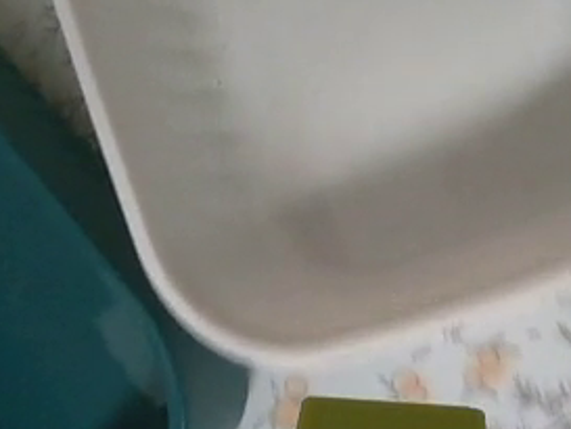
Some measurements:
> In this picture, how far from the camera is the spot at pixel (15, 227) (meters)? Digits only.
0.345
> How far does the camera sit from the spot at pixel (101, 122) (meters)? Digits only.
0.246
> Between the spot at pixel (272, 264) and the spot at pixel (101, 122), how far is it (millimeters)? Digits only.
72
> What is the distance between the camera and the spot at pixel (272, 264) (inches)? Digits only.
10.8
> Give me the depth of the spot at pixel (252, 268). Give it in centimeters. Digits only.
26.4
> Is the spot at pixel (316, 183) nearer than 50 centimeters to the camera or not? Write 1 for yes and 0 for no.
1
